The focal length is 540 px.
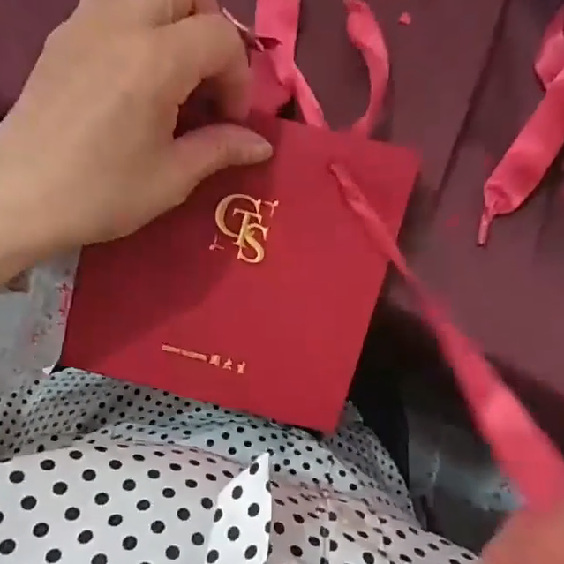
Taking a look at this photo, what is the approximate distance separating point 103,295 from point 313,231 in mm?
102

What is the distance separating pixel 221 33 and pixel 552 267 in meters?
0.197

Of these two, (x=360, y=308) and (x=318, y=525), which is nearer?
(x=318, y=525)

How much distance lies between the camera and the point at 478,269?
273 mm

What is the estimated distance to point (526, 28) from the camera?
282mm

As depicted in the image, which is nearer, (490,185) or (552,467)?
(552,467)

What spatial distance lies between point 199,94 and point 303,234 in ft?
0.249

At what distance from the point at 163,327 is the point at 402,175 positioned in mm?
129

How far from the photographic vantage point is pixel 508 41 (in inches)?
11.17

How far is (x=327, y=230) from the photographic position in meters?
0.248

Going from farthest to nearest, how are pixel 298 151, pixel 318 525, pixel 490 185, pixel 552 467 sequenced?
1. pixel 490 185
2. pixel 298 151
3. pixel 318 525
4. pixel 552 467

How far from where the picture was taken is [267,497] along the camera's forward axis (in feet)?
0.507

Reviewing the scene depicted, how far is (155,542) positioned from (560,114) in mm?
245

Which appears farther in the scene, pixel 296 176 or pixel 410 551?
pixel 296 176

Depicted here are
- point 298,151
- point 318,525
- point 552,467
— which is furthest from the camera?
point 298,151

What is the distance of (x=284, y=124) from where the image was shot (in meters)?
0.248

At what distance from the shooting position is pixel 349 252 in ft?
0.814

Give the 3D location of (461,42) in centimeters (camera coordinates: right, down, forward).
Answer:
(8.8, -11.8, 27.3)

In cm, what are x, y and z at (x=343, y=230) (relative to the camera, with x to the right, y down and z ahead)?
(2.8, -2.3, 24.6)

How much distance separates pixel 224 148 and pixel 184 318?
0.082 metres

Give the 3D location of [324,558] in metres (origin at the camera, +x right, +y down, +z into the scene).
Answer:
(0.013, 0.086, 0.164)

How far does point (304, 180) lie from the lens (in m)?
0.247

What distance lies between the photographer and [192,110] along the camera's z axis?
215mm
